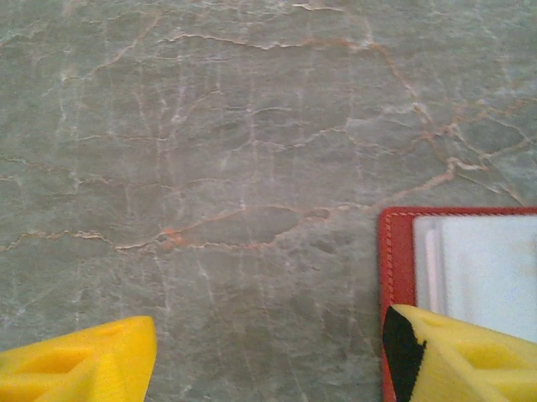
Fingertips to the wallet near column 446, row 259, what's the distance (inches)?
Distance is 3.1 in.

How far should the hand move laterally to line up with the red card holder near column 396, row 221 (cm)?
Best guess: 5.2 cm to the right.

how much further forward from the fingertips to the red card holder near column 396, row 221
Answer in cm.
Approx. 4.9 cm.

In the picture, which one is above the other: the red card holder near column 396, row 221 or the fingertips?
In the picture, the red card holder near column 396, row 221 is above the fingertips.

